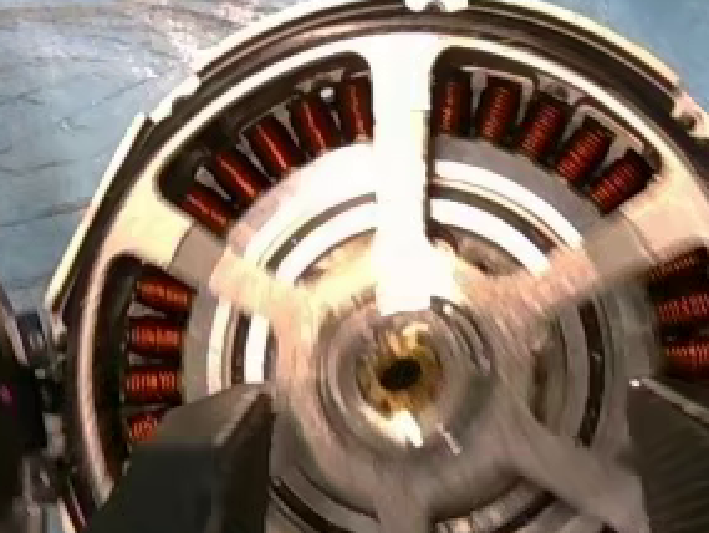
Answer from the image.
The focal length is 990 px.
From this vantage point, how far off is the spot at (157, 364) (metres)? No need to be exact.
Its depth is about 0.13 m.
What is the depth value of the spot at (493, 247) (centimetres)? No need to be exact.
The spot at (493, 247) sits about 13 cm away.
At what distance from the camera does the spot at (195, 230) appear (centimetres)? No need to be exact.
About 13 cm.
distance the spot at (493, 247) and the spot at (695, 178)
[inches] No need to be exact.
It's about 1 in.
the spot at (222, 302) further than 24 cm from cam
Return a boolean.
False
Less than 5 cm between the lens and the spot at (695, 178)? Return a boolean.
False
